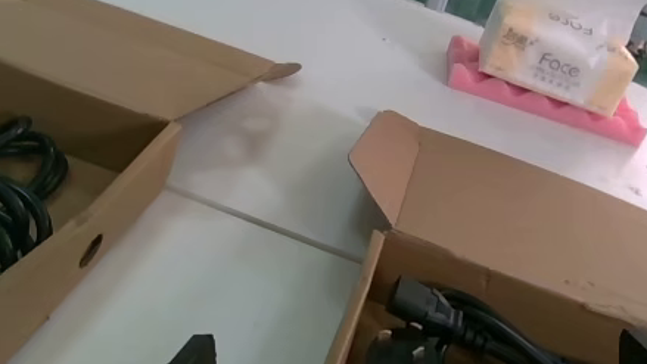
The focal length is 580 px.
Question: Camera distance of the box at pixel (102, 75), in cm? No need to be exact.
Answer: Roughly 40 centimeters from the viewpoint.

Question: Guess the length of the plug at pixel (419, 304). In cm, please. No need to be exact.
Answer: It measures roughly 4 centimeters.

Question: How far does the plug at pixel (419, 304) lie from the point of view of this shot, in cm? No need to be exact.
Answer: It's 29 centimeters away.

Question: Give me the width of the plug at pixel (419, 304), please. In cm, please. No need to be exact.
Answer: Around 2 centimeters across.

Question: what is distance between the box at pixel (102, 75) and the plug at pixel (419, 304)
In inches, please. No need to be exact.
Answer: They're about 11 inches apart.

